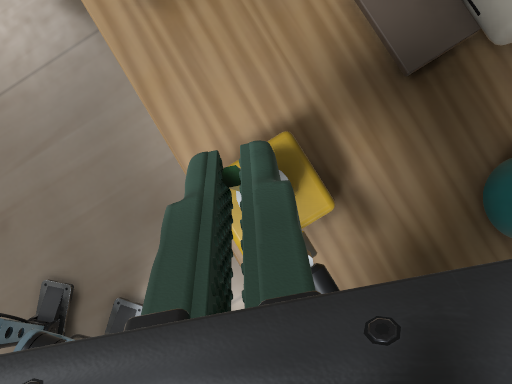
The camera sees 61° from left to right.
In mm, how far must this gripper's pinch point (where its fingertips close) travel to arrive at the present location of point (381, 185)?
276

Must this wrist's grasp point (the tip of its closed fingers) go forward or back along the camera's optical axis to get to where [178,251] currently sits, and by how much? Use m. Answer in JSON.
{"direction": "back", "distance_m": 0.049}

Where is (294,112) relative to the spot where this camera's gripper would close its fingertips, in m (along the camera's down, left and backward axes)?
(-0.067, -0.043, -0.258)

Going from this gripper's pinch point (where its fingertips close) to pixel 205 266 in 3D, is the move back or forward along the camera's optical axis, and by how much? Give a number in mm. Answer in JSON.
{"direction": "back", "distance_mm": 55}

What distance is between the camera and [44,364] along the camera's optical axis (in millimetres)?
66

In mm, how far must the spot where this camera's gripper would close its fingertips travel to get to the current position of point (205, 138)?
271

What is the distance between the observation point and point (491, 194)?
0.370m

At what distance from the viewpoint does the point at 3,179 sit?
1343 millimetres

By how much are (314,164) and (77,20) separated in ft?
4.008

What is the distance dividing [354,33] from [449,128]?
124 millimetres

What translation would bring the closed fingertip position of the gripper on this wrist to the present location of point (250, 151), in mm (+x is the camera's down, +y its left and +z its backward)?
(-6, -5, 13)

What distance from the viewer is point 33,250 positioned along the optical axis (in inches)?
52.20

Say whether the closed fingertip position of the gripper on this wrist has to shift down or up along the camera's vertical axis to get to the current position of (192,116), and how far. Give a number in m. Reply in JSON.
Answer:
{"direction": "up", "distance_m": 0.065}

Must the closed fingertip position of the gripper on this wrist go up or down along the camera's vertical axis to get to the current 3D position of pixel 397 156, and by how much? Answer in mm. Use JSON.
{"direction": "up", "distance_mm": 25}

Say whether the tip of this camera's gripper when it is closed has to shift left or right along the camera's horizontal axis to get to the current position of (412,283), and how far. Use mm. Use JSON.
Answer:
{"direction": "right", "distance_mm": 30}

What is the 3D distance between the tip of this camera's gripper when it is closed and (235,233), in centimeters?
17.7

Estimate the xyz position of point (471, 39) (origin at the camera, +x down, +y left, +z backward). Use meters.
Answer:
(-0.139, -0.197, -0.399)

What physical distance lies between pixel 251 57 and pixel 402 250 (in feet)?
0.748

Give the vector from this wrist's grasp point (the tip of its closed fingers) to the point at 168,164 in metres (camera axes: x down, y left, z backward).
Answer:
(-0.075, 0.253, -1.148)

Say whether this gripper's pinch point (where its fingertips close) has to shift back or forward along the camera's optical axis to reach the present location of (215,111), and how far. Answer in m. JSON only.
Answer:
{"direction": "forward", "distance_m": 0.264}
